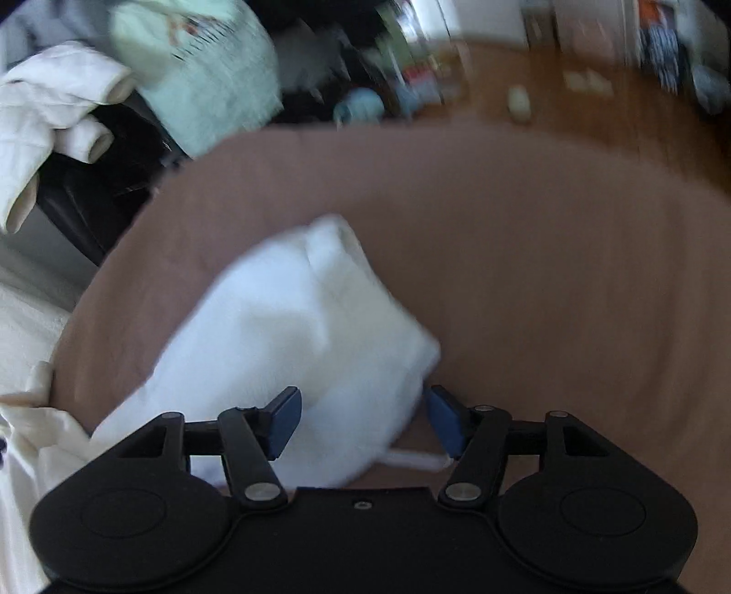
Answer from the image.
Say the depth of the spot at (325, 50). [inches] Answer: 41.4
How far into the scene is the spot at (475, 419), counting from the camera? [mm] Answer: 97
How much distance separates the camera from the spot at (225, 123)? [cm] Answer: 68.3
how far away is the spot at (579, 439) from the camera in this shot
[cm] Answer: 7.5
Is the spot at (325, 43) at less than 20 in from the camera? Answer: No.
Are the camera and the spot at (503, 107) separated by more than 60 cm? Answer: Yes.
